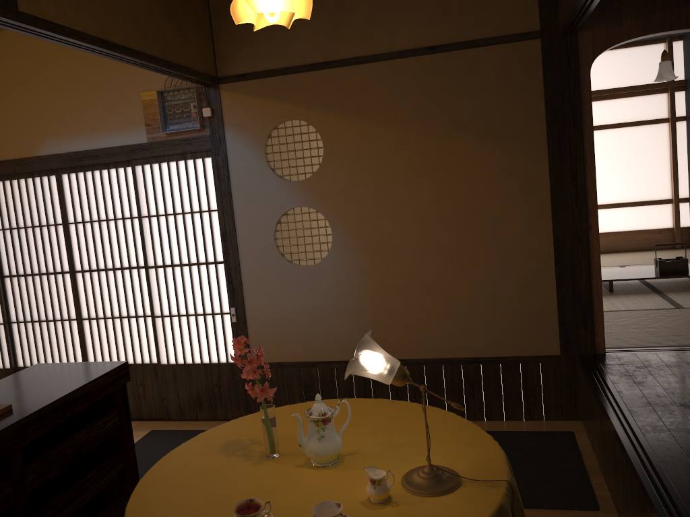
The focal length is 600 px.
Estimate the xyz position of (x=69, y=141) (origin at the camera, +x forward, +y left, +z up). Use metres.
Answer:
(4.48, 2.06, 0.75)

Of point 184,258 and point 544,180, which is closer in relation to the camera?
point 544,180

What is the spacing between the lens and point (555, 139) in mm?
3706

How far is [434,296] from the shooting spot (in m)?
4.00

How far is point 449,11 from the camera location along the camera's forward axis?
12.3ft

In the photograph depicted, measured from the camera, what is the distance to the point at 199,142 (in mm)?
4238

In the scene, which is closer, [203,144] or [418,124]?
[418,124]

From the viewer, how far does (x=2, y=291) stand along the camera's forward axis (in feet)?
15.8

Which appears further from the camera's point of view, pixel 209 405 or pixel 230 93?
pixel 209 405

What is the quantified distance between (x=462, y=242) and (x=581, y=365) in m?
1.05

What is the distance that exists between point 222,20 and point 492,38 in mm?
1816

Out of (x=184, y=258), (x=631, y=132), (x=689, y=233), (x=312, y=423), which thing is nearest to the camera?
(x=312, y=423)

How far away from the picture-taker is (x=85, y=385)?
8.02 ft

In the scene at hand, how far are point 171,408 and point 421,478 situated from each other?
10.3ft

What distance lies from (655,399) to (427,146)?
1962 millimetres

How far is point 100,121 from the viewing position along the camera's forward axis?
4403mm

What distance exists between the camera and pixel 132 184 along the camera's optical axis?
6473 mm

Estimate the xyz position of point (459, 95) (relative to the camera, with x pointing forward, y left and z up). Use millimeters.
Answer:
(3811, -733, 928)

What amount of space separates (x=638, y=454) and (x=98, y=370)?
2.35 m

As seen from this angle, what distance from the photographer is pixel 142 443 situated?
4.18m

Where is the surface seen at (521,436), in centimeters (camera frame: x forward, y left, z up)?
(373, -110, -122)

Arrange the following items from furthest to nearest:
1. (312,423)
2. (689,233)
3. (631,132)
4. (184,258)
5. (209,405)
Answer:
(631,132)
(689,233)
(184,258)
(209,405)
(312,423)

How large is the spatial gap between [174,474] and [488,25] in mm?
3084
